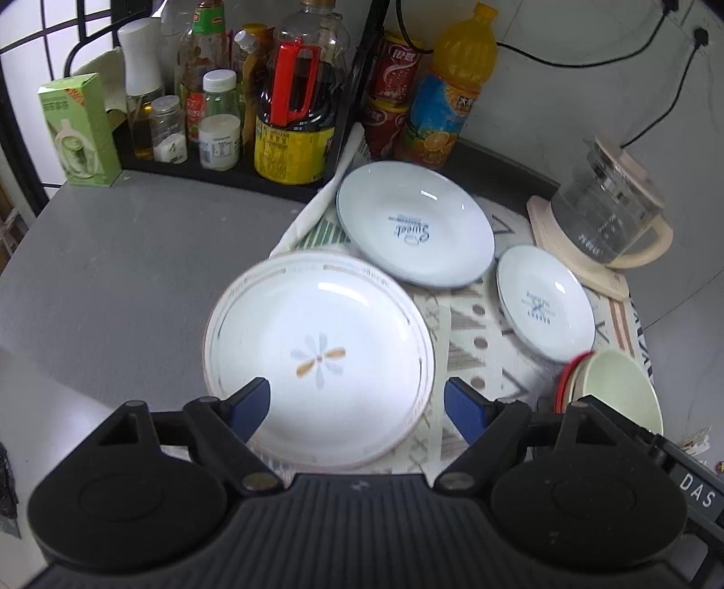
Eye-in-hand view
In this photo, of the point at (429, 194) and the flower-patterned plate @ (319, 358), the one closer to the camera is the flower-patterned plate @ (319, 358).
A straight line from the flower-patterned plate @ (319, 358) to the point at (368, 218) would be 19 cm long.
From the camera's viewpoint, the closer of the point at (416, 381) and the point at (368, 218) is the point at (416, 381).
